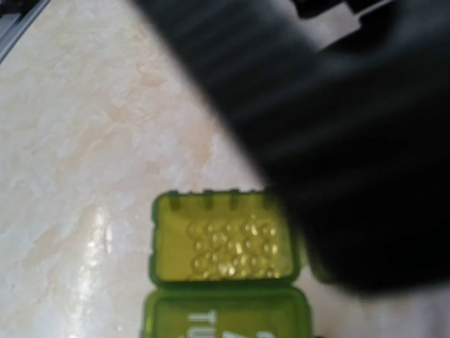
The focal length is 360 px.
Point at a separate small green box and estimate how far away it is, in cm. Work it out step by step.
Location: (275, 313)
Opposite edges: (145, 312), (310, 312)
Apparent size = 310 − 145 = 165 px
Actual size ≈ 3.9 cm
Depth = focal length × actual size / apparent size = 360 × 3.9 / 165 = 8.5 cm
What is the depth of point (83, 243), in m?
0.17
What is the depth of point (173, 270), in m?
0.09
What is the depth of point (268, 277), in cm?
8.8
